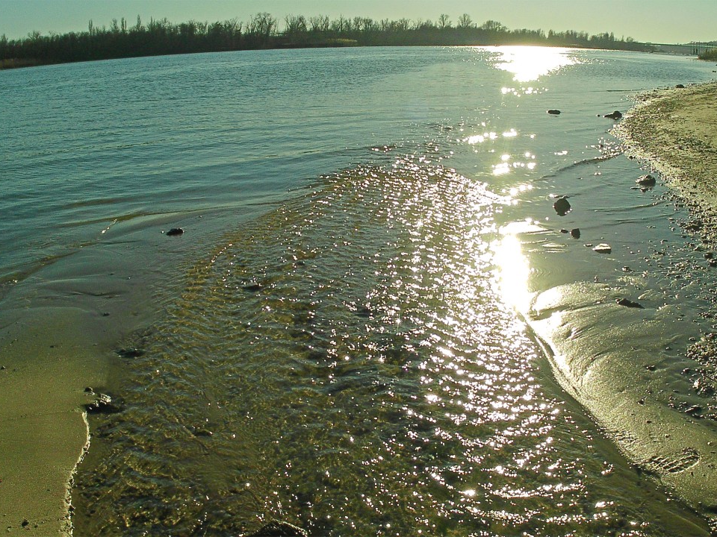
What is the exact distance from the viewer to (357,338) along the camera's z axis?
17.8ft

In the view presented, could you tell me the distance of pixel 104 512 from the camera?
11.6ft

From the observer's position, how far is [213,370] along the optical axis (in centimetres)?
500

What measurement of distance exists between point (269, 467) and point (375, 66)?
45458 millimetres

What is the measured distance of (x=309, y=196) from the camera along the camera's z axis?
409 inches

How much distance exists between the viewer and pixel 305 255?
7.51 meters

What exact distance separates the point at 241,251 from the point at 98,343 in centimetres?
263

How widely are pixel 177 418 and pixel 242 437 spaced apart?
2.16 feet

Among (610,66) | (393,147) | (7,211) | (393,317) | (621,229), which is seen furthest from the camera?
(610,66)

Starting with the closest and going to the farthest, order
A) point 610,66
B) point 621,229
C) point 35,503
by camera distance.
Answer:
point 35,503 → point 621,229 → point 610,66

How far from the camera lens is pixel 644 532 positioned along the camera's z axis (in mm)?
3244

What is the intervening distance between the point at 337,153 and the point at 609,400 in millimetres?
10648

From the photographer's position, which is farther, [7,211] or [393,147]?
[393,147]

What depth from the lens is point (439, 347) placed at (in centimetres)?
520

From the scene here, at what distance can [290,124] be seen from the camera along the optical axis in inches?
723

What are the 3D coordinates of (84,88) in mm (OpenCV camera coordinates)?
(-16525, -10893, 32314)

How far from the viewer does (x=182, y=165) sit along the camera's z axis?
43.9ft

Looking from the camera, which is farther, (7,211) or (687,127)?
(687,127)

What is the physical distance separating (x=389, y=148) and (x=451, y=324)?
9.46 metres

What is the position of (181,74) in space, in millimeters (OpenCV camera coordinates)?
(-13249, -14483, 39902)

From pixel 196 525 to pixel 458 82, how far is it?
33.9 m

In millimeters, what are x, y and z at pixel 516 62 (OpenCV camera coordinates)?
(17190, -22468, 57683)

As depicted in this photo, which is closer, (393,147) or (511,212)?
(511,212)
